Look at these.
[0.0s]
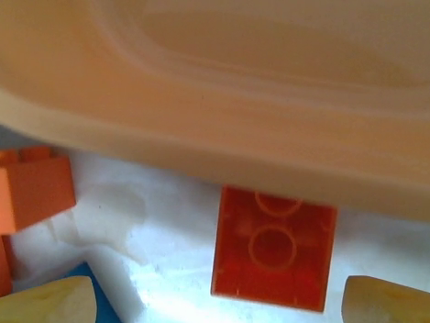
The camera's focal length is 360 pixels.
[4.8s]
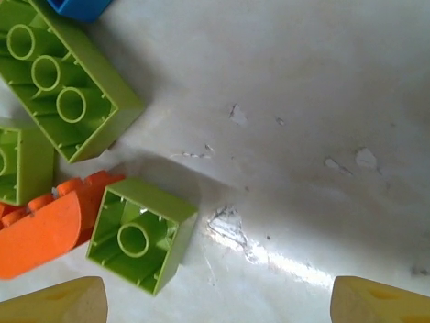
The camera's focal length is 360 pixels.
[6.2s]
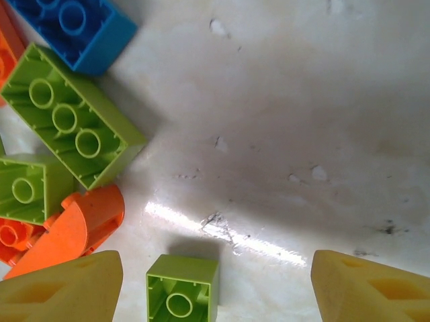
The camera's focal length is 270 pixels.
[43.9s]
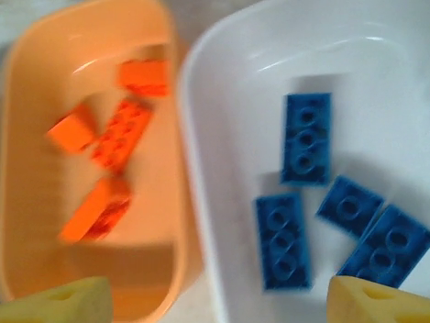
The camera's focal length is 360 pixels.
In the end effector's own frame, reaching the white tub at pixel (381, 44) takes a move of 117 millimeters right, 35 millimeters up and 193 millimeters forward.
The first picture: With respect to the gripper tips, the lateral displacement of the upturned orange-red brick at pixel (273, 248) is 15 millimeters right.
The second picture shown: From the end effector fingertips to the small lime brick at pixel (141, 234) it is 53 millimeters.
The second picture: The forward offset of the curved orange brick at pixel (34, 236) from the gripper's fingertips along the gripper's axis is 39 millimeters.
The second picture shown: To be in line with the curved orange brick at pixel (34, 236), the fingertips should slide 68 millimeters left.
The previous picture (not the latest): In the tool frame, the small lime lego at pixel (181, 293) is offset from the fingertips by 16 millimeters left, 37 millimeters down and 16 millimeters forward.
